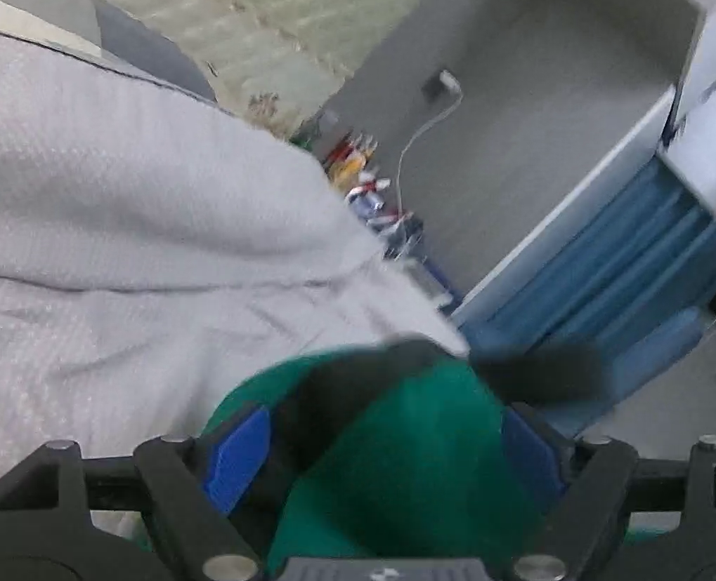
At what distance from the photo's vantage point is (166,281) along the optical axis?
15.49 inches

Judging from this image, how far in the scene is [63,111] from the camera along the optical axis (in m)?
0.285

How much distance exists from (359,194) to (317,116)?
0.300 meters

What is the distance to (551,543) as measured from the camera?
0.206ft

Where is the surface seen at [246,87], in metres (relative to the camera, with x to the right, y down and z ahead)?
(-0.204, -0.364, 0.884)

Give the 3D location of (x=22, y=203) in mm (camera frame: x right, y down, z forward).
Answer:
(-204, -52, 268)

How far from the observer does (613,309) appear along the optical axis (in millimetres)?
1985

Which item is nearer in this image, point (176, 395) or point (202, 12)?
point (176, 395)

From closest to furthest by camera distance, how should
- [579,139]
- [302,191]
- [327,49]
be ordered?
[302,191] → [327,49] → [579,139]

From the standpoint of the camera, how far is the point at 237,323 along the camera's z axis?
0.437 metres

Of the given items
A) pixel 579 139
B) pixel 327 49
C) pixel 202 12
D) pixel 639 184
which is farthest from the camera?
pixel 639 184

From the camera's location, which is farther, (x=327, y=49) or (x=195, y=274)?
(x=327, y=49)

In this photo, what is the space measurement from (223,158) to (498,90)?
112.6 centimetres

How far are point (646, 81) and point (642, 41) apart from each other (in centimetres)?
11.1

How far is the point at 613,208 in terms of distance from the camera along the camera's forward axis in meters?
1.954

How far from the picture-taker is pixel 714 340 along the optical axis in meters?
1.749

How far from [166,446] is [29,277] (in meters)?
0.252

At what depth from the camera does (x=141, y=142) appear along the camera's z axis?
34.3 centimetres

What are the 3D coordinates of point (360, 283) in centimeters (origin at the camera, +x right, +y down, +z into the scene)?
(0.2, -0.9, 62.5)

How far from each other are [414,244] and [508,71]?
0.555 metres

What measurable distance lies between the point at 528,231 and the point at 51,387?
4.186ft

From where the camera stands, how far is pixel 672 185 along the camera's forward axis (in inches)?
73.20

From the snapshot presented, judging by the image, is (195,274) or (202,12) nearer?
(195,274)
